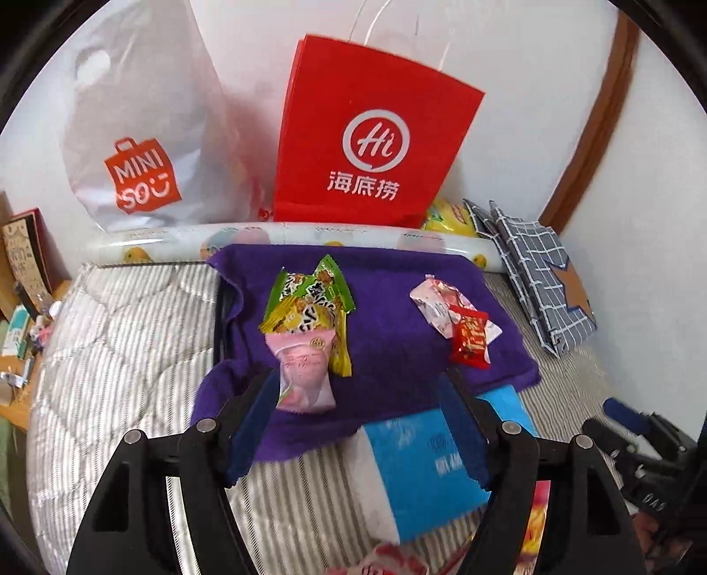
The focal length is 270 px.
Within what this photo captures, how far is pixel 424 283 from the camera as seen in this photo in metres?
0.337

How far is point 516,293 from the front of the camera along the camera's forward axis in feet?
1.440

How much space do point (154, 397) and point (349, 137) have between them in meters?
0.341

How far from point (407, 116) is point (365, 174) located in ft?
0.316

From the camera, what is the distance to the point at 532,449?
5.8 centimetres

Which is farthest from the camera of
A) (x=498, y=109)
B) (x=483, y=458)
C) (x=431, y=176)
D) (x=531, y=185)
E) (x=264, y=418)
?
(x=531, y=185)

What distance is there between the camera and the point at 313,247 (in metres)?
0.309

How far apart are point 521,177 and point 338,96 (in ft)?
1.587

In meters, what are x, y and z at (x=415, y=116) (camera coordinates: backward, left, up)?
(-0.269, -0.070, 0.222)

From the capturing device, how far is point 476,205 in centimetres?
50.0

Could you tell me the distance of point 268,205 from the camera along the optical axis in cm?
39.0

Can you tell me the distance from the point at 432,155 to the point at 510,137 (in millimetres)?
276

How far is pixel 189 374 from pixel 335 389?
13.4 centimetres

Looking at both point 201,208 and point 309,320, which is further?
point 201,208

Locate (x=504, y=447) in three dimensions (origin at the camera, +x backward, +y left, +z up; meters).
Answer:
(-0.064, -0.044, -0.043)

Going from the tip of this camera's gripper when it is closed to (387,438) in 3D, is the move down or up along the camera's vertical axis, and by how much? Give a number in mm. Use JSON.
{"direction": "down", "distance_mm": 54}

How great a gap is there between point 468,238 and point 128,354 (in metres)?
0.490

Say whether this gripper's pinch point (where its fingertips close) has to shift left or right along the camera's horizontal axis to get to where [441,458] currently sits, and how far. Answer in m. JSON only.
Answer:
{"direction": "right", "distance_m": 0.056}

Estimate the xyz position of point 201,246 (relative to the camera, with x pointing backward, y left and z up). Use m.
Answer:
(-0.266, 0.176, 0.062)

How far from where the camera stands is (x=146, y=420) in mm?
161

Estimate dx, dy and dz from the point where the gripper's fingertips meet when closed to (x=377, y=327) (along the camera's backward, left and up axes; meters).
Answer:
(-0.162, -0.021, 0.006)

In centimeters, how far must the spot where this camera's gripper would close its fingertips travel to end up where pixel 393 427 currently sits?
6.6

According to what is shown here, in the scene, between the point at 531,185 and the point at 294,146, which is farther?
the point at 531,185

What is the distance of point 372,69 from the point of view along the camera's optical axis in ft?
0.709

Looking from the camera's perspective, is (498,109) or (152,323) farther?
(498,109)

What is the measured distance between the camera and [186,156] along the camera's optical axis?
0.210m

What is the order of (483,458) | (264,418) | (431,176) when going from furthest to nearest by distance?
1. (431,176)
2. (264,418)
3. (483,458)
